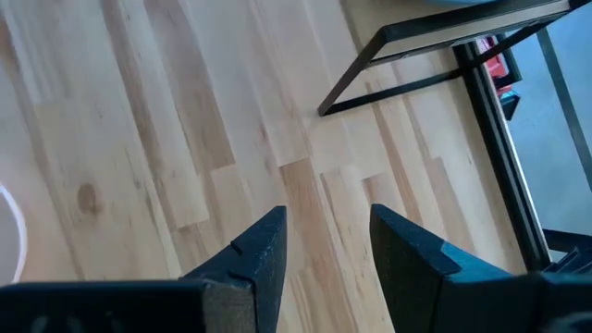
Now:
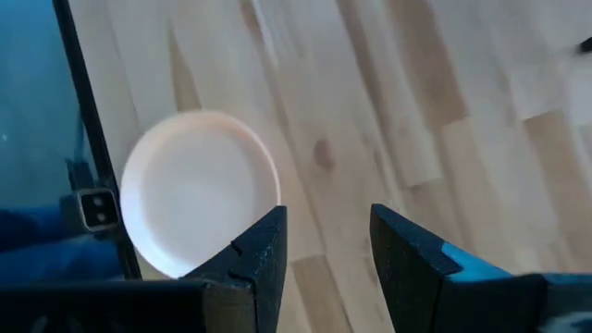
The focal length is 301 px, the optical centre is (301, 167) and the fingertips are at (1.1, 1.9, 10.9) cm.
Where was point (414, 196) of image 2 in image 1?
[184, 236]
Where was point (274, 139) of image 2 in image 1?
[26, 180]
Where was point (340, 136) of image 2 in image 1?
[110, 180]
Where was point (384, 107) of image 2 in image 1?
[156, 152]
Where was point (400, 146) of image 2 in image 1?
[172, 189]
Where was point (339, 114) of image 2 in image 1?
[108, 157]
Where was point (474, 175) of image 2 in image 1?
[238, 215]
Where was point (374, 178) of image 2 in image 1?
[145, 220]
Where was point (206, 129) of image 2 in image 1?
out of view
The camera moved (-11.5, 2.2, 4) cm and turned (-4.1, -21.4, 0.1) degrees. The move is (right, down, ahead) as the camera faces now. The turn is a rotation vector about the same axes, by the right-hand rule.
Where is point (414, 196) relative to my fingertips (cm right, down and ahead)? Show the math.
Match in image 1: (184, 236)
Lens distortion: small
Without the rotation = (184, 236) rotated by (4.1, 21.4, -0.1) degrees = (303, 210)
Parallax in x = 303 - 414 = -111 px
Pixels from centre = 303 - 301 = 2 px
Depth = (focal length · move right - pixels from centre · move ahead) / parallax = (301 · (-11.5) - 2 · 4) / (-111) = (-3461.5 - 8) / (-111) = -3469.5 / (-111) = 31.3 cm
Right of the camera ≈ 11.9 cm
Down from the camera ≈ 3.0 cm
Offset = (right, down, depth) - fingertips = (11.9, 3.0, 31.3) - (1.1, 1.9, 10.9) = (10.8, 1.1, 20.4) cm
Would the fingertips close on that exact spot? no
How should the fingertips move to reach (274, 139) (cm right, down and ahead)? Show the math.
Match in image 1: (26, 180)
Lens distortion: small
Without the rotation = (26, 180) rotated by (4.1, 21.4, -0.1) degrees = (185, 158)
Parallax in x = 185 - 274 = -89 px
Pixels from centre = 185 - 301 = -116 px
Depth = (focal length · move right - pixels from centre · move ahead) / parallax = (301 · (-11.5) - (-116) · 4) / (-89) = (-3461.5 - (-464)) / (-89) = -2997.5 / (-89) = 33.7 cm
Right of the camera = (x - centre x) · depth / focal length = (274 - 301) · 33.7 / 301 = -3.0 cm
Down from the camera = (y - centre y) · depth / focal length = (139 - 167) · 33.7 / 301 = -3.1 cm
Offset = (right, down, depth) - fingertips = (-3.0, -3.1, 33.7) - (1.1, 1.9, 10.9) = (-4.1, -5.0, 22.8) cm
Would the fingertips close on that exact spot? no
